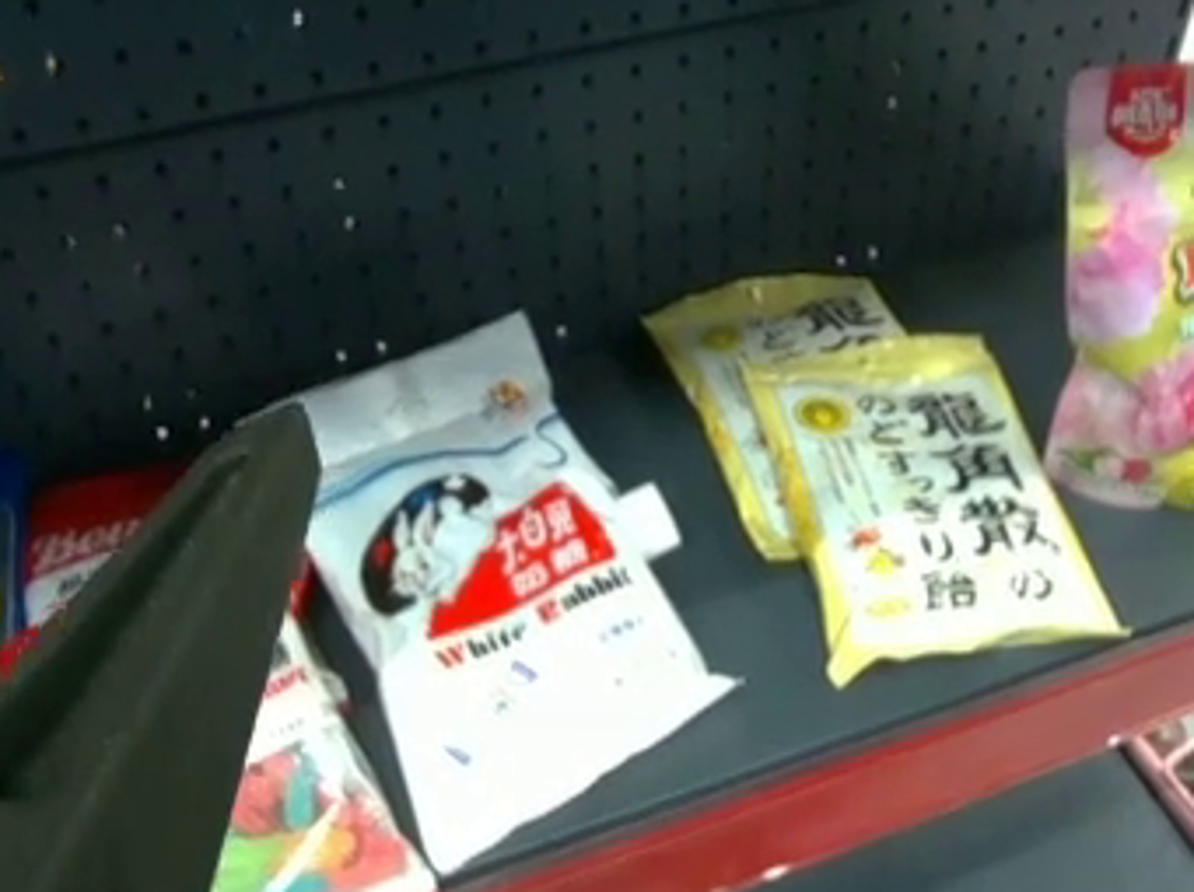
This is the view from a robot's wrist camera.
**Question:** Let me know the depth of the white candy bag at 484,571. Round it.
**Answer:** It's about 48 centimeters away.

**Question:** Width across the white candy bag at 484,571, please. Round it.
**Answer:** Probably around 12 centimeters.

